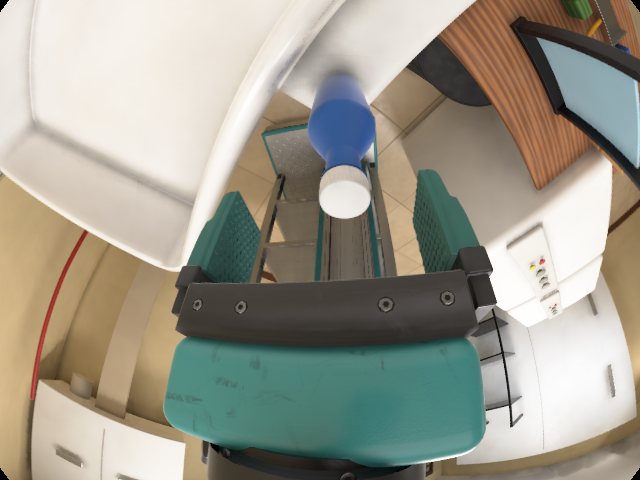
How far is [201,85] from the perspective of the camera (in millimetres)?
272

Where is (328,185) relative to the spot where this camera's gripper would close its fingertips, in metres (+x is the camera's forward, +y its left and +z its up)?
(0.005, 0.000, 0.012)

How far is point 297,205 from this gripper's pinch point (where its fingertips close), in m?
0.97

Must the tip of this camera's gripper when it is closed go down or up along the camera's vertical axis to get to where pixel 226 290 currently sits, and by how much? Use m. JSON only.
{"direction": "down", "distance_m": 0.036}

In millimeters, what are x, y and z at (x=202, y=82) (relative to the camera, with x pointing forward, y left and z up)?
(268, 175, 235)

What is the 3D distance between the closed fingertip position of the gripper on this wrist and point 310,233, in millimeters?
1105

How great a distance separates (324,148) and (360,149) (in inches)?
1.11

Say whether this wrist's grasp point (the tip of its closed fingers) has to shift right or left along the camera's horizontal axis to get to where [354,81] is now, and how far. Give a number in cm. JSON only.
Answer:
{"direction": "right", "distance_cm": 3.9}

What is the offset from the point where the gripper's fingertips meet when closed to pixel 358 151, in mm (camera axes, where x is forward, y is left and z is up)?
(40, -24, 48)

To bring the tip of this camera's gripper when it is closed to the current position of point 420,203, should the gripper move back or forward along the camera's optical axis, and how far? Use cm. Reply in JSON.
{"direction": "back", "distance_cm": 2.1}

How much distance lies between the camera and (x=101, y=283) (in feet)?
4.21

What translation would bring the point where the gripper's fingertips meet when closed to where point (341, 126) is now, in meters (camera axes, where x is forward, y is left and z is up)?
(0.042, -0.012, 0.070)

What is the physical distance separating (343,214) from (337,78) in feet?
0.68

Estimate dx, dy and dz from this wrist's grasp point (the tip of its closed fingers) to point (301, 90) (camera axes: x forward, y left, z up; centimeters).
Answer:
(17.1, 3.3, 20.1)

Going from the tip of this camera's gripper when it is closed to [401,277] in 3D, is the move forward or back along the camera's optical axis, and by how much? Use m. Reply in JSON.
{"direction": "back", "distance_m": 0.065}

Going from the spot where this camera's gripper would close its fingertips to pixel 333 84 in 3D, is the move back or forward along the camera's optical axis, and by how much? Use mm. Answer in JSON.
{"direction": "forward", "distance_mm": 96}

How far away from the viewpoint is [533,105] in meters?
0.29

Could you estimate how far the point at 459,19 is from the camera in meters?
0.21

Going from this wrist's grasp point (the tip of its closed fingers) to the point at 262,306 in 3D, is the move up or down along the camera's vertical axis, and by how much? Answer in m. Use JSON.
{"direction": "down", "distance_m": 0.039}
